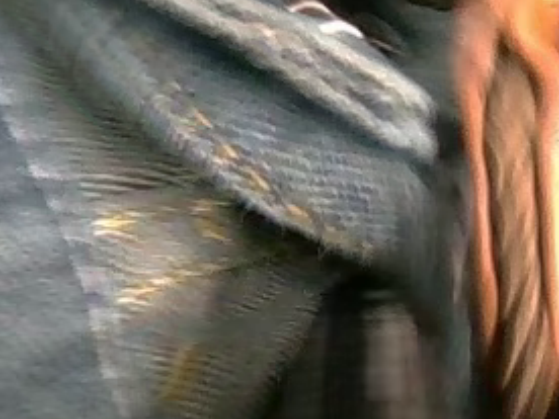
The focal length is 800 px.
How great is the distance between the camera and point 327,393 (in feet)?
0.222

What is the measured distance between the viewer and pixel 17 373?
0.301ft

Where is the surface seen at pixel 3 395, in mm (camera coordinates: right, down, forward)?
(-30, 20, 91)

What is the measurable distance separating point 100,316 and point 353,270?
0.031 metres

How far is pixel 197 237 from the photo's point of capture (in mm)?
91

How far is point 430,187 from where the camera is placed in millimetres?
77

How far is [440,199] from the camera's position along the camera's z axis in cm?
7.6

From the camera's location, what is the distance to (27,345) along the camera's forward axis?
9.3cm

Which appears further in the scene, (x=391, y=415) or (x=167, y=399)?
(x=167, y=399)

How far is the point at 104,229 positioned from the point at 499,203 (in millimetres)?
47

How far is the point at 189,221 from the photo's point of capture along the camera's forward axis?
0.091 m

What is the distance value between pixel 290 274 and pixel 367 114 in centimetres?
1.9

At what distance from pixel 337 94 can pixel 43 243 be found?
39 mm

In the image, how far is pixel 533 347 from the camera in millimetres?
68

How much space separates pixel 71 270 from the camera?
0.097m

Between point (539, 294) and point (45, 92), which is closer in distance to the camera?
point (539, 294)

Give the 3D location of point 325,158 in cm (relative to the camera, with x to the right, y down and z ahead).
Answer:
(0.5, -0.5, 8.3)

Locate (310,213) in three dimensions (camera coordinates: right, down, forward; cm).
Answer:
(0.3, 0.0, 8.3)

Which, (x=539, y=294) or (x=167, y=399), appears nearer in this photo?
(x=539, y=294)

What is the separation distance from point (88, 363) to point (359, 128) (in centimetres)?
4.1
